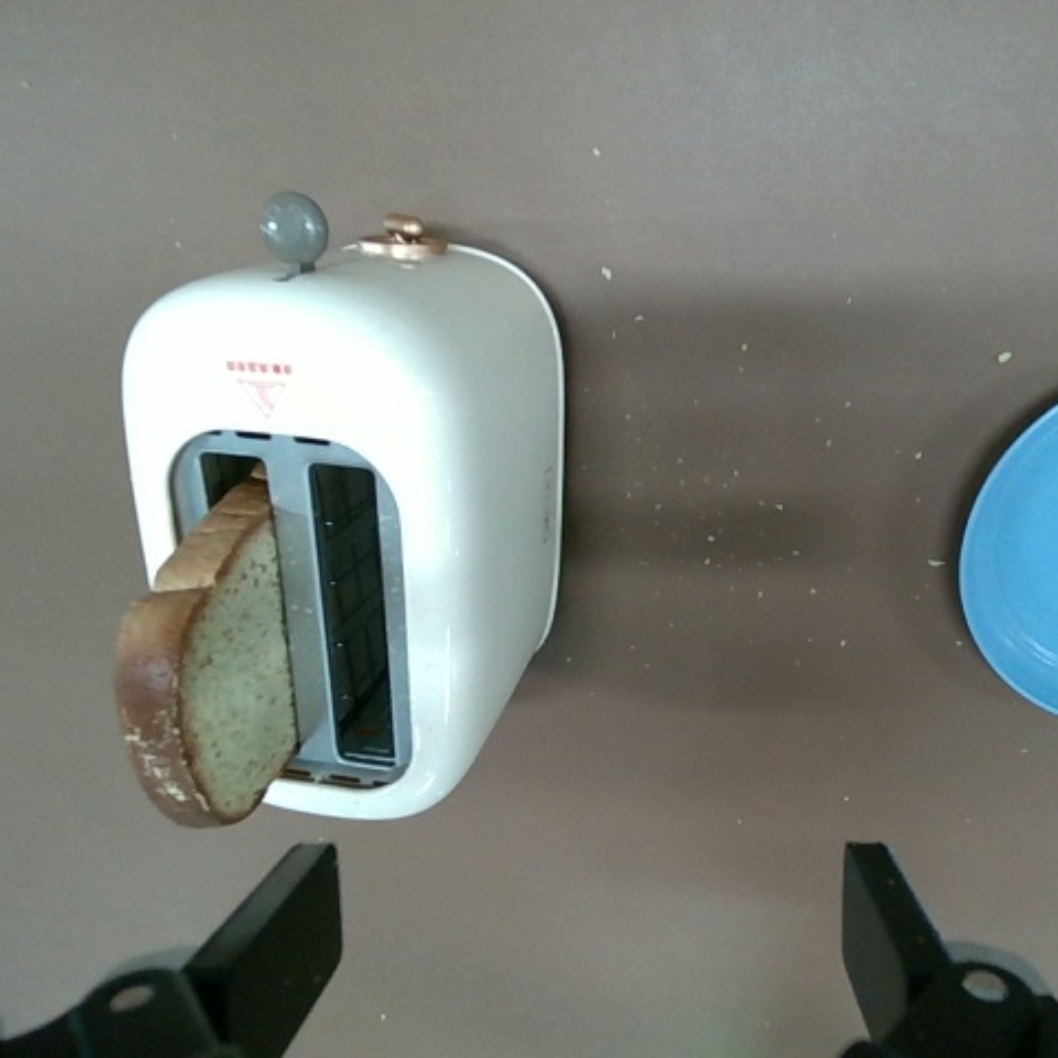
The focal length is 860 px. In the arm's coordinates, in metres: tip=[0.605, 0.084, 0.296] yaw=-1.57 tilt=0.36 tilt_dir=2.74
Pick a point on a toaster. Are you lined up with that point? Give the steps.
Toaster: pixel (384, 373)
Where the gripper would land: (711, 423)
Gap right in the picture ≈ -0.097 m
Gap up in the picture ≈ 0.061 m
Picture right, in the arm's axes = (cos(yaw), sin(yaw)) = (cos(-1.57), sin(-1.57)) = (0.001, -1.000)
Picture up, in the arm's axes = (-sin(yaw), cos(yaw)) = (1.000, 0.001)
Move = gap right × picture right + gap up × picture up = -0.097 × (0.001, -1.000) + 0.061 × (1.000, 0.001) = (0.061, 0.097) m
New position = tip + move = (0.605, 0.084) + (0.061, 0.097) = (0.666, 0.181) m
Distance to move = √(0.061² + 0.097²) = 0.115 m
Lined up (within 0.02 m)? 0.115 ≥ 0.02, so no
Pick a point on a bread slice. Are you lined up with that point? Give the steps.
Bread slice: pixel (203, 644)
Where the gripper would land: (711, 423)
Gap right in the picture ≈ -0.146 m
Gap up in the picture ≈ -0.014 m
Picture right, in the arm's axes = (cos(yaw), sin(yaw)) = (cos(-1.57), sin(-1.57)) = (0.001, -1.000)
Picture up, in the arm's axes = (-sin(yaw), cos(yaw)) = (1.000, 0.001)
Move = gap right × picture right + gap up × picture up = -0.146 × (0.001, -1.000) + (-0.014) × (1.000, 0.001) = (-0.014, 0.146) m
New position = tip + move = (0.605, 0.084) + (-0.014, 0.146) = (0.591, 0.230) m
Distance to move = √((-0.014)² + 0.146²) = 0.147 m
Lined up (within 0.02 m)? 0.147 ≥ 0.02, so no
